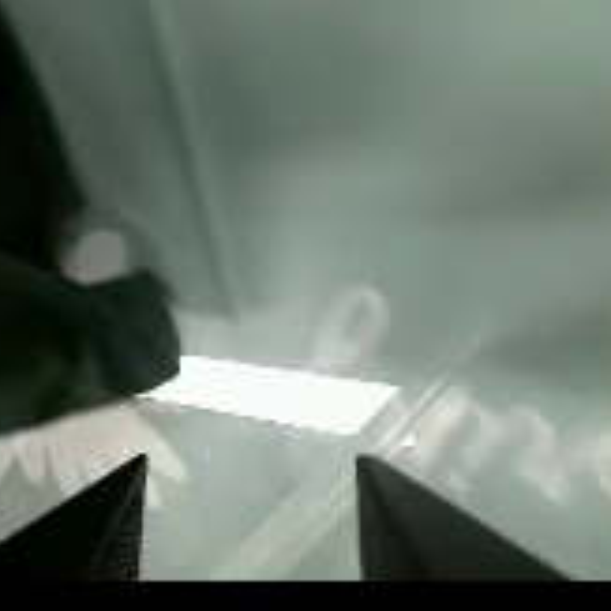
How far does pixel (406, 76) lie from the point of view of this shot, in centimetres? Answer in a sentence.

The distance from the camera to pixel (406, 76) is 16.4 cm.

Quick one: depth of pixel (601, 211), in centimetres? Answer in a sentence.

Pixel (601, 211) sits 15.5 cm from the camera.

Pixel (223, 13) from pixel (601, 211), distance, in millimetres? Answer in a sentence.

Pixel (223, 13) and pixel (601, 211) sit about 86 mm from each other.

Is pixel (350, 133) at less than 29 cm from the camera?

yes

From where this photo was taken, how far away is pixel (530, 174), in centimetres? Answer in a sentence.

Along the camera's viewing axis, pixel (530, 174) is 15.9 cm out.

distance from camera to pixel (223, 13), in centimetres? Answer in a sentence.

In this image, the depth of pixel (223, 13) is roughly 18.0 cm.

